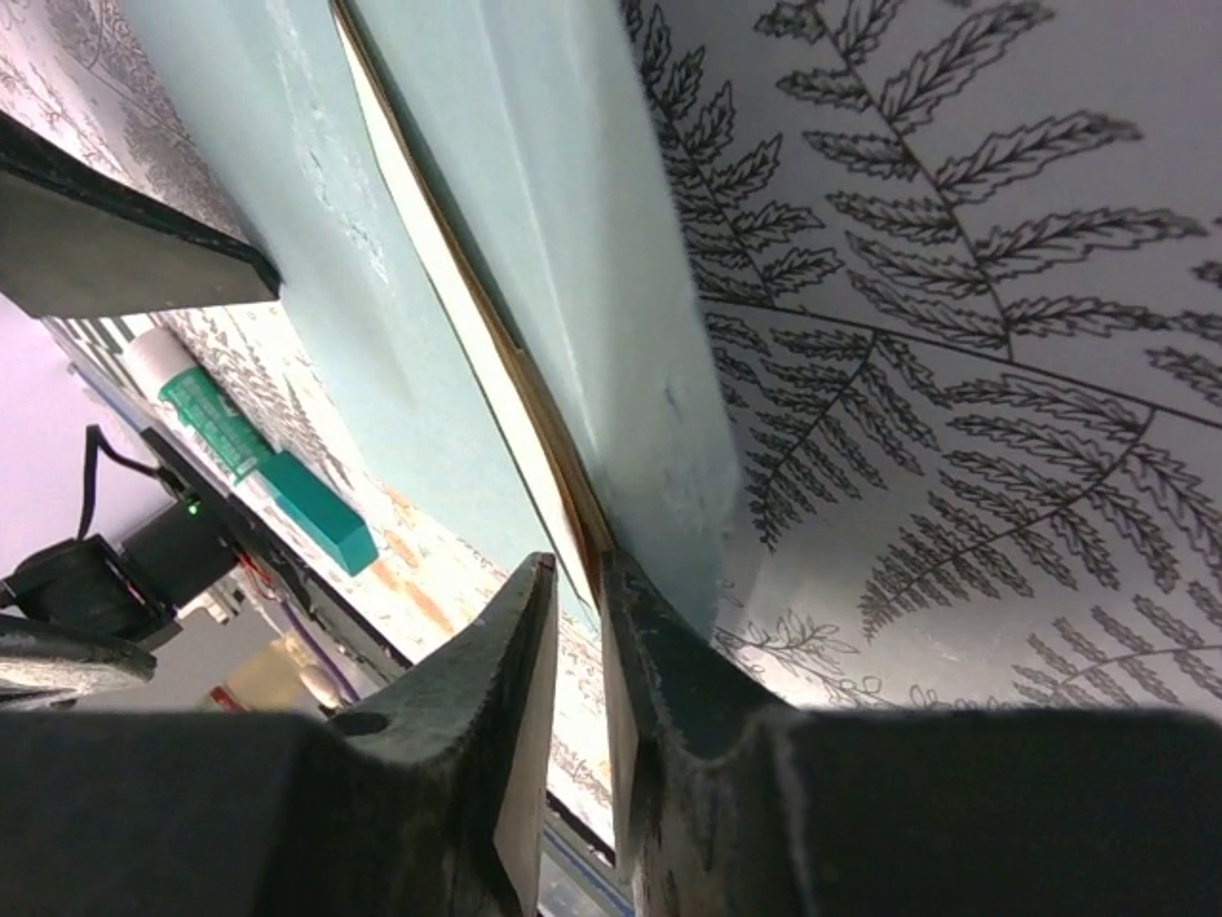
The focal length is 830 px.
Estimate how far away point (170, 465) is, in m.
0.597
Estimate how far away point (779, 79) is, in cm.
7.1
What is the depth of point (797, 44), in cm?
6.8
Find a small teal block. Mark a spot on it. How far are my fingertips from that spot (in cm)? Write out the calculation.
Where the fingertips would meet: at (578, 569), depth: about 14.9 cm
Small teal block: at (335, 526), depth: about 29.6 cm
Ahead = object depth - fingertip depth = 29.6 - 14.9 = 14.7 cm
Right of the fingertips: about -8.8 cm
Down from the fingertips: about 0.3 cm
Straight-line distance = sqrt(ahead^2 + right^2 + down^2) = sqrt(14.7^2 + (-8.8)^2 + 0.3^2) = 17.1 cm
